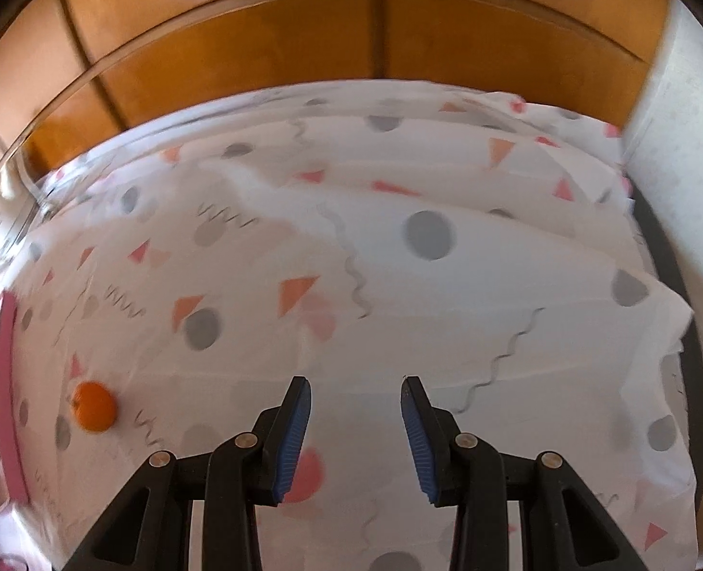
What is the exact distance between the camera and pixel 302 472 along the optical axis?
0.137m

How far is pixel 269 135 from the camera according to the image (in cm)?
23.5

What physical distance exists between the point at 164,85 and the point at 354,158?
0.302 metres

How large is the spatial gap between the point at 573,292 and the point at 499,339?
0.185 feet

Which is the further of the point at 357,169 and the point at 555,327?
the point at 357,169

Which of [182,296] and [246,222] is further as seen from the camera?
[246,222]

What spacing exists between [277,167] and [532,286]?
0.684ft

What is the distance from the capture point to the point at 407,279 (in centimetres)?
18.5

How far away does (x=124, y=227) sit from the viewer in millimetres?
242

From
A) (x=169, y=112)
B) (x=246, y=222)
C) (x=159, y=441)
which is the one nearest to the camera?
(x=159, y=441)

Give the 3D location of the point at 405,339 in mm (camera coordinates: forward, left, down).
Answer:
(170, -31, 31)

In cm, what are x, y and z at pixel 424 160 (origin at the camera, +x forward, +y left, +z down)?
(22.8, -6.1, -10.5)

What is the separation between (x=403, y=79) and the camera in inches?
11.31

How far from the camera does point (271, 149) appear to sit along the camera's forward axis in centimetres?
23.8

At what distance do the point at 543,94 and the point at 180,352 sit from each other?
0.478 m

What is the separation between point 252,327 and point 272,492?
13.2 cm

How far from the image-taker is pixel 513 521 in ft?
0.373

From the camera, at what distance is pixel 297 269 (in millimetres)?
199

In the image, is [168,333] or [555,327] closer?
[555,327]

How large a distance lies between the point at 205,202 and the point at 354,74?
22.6cm

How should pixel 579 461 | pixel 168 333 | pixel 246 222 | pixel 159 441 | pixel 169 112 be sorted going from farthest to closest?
pixel 169 112 → pixel 246 222 → pixel 168 333 → pixel 159 441 → pixel 579 461

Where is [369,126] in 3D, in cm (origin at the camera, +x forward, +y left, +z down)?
(22.2, -1.4, -13.3)

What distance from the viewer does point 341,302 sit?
18.4 centimetres
